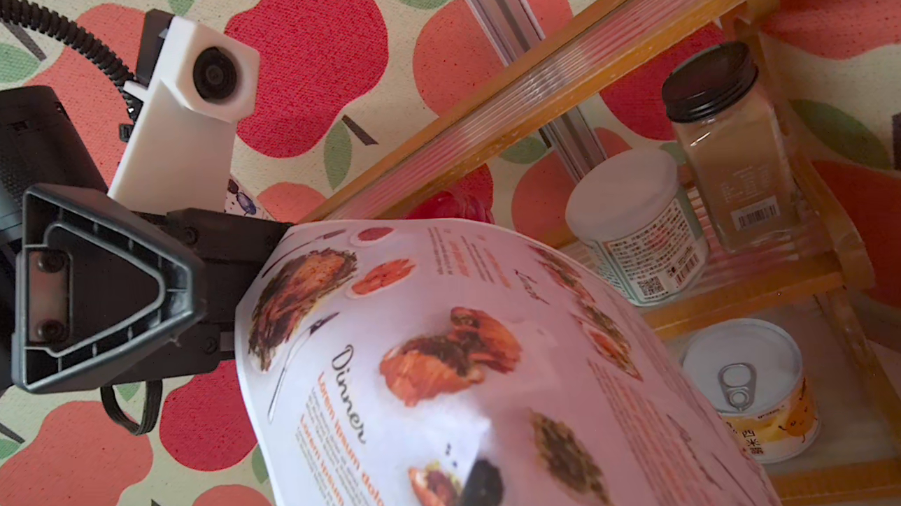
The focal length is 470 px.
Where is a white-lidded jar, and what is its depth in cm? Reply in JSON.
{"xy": [627, 214], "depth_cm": 27.5}
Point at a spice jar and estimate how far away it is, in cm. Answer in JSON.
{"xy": [720, 112], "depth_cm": 24.1}
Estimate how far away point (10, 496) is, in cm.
56.6
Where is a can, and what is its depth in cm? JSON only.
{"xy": [743, 360], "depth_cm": 32.7}
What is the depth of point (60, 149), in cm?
20.5
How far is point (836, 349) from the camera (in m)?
0.35
